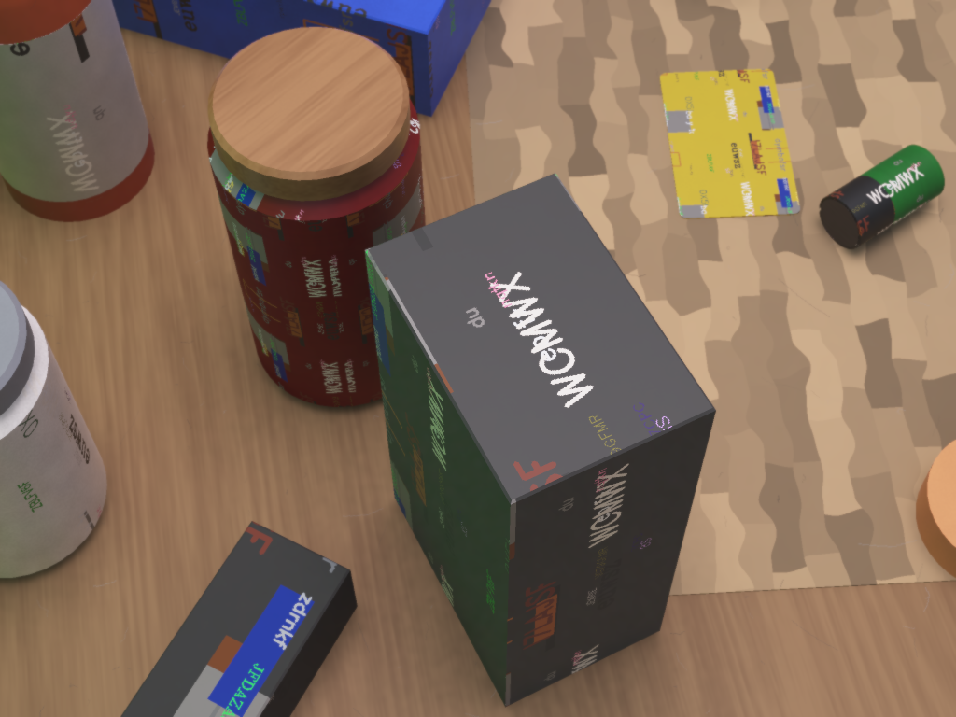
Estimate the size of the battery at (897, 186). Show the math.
Real size ≈ 5.6 cm
Edge pixels: (826, 231), (938, 161)
Apparent size = sqrt((938 - 826)^2 + (231 - 161)^2) = 132 px
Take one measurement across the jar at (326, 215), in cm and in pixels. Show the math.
Real size ≈ 7.2 cm
Edge pixels: (229, 240), (423, 192)
Apparent size = sqrt((423 - 229)^2 + (240 - 192)^2) = 200 px
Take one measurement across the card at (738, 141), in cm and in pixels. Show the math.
Real size ≈ 5.4 cm
Edge pixels: (670, 152), (785, 135)
Apparent size = sqrt((785 - 670)^2 + (152 - 135)^2) = 116 px
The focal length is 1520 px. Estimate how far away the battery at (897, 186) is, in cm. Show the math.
Depth = focal length * real size / apparent size = 1520 * 5.6 / 132 = 64.5 cm
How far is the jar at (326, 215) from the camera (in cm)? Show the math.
Depth = focal length * real size / apparent size = 1520 * 7.2 / 200 = 54.7 cm
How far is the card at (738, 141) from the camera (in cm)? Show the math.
Depth = focal length * real size / apparent size = 1520 * 5.4 / 116 = 70.8 cm
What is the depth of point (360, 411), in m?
0.625
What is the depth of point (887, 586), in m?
0.582
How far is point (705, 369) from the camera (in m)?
0.633
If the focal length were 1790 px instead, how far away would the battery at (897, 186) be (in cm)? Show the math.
Depth = focal length * real size / apparent size = 1790 * 5.6 / 132 = 75.9 cm
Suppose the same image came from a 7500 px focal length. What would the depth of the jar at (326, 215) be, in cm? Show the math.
Depth = focal length * real size / apparent size = 7500 * 7.2 / 200 = 270.0 cm
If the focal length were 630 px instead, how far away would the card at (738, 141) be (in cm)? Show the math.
Depth = focal length * real size / apparent size = 630 * 5.4 / 116 = 29.3 cm
